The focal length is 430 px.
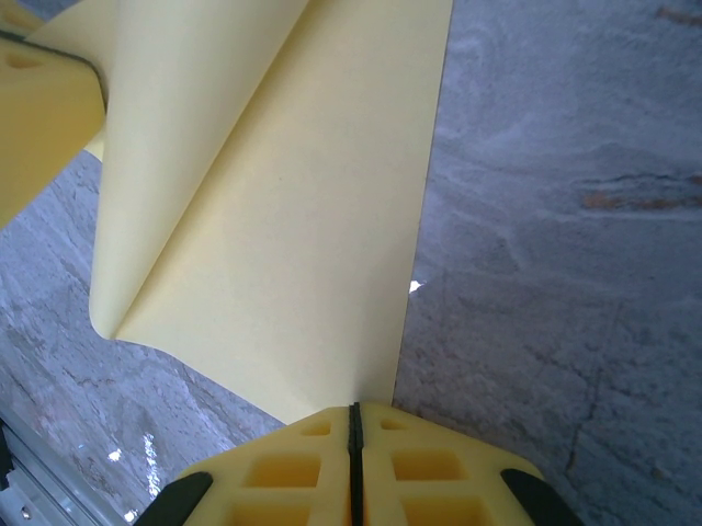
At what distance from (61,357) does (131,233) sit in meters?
0.118

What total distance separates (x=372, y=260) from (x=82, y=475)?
0.229 m

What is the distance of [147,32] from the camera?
0.257 feet

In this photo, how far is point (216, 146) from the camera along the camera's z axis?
9.0 centimetres

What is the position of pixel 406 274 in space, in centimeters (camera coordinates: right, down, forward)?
(1.0, 0.2, 7.7)

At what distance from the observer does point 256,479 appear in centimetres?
6.7

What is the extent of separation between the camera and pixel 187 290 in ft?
0.383

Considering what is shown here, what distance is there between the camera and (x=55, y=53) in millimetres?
87

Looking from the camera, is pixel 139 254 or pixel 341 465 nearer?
pixel 341 465

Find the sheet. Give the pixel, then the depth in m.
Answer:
[286,219], 0.089 m

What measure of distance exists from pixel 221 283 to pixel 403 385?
0.052 meters

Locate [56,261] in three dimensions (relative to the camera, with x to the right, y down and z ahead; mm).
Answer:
(-111, -1, 160)

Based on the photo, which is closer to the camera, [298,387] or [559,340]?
[559,340]

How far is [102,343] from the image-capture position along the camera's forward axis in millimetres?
158

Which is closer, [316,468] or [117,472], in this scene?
[316,468]

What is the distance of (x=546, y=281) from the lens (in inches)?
2.52

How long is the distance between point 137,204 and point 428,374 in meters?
0.077

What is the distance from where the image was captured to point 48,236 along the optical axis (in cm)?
15.7
